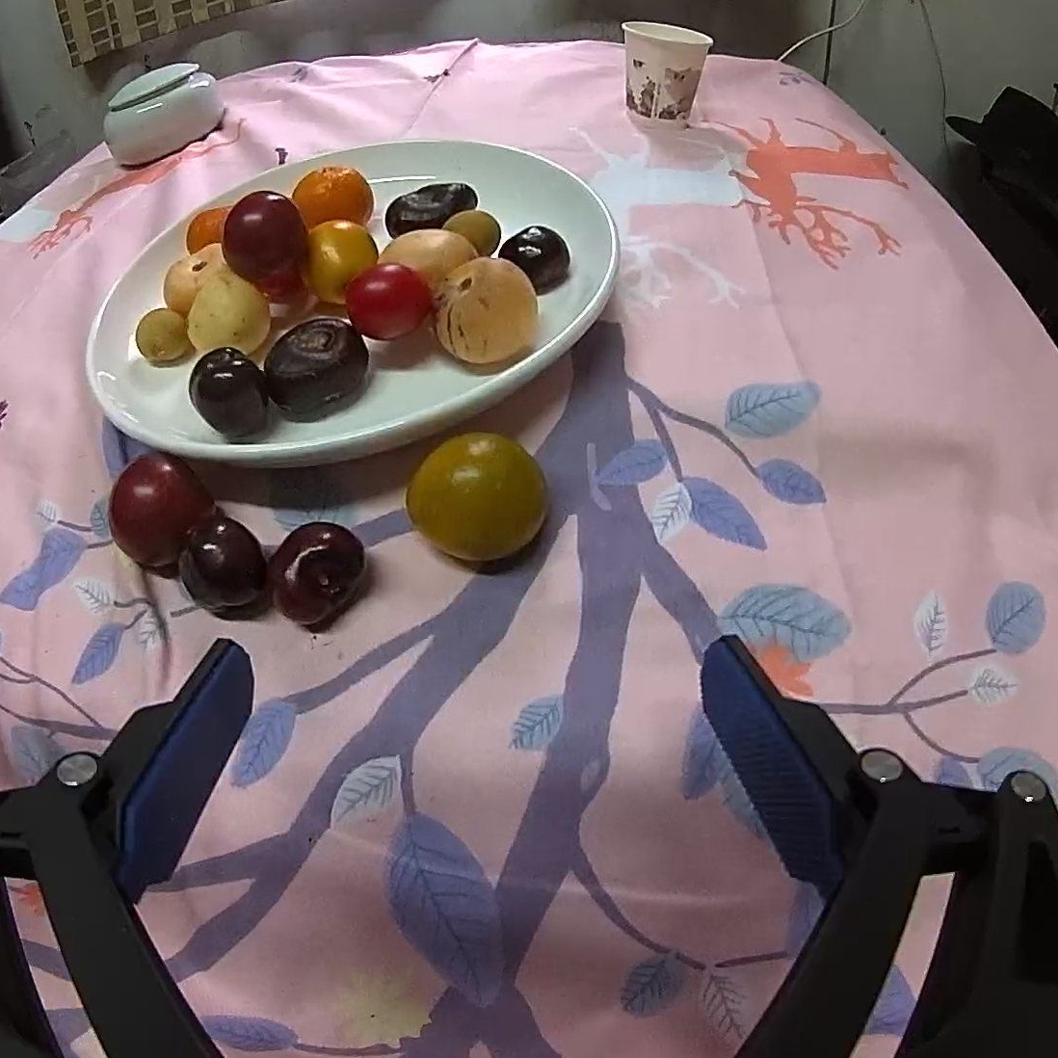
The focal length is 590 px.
8.2 cm wide hole, the yellow fruit @ (480, 493) pass or not
(yes/no) Yes
What is the distance between the camera and the white plate @ (566, 206)? 27.6 cm
How far is the yellow fruit @ (480, 493) to the red fruit @ (159, 498)? 10.7 cm
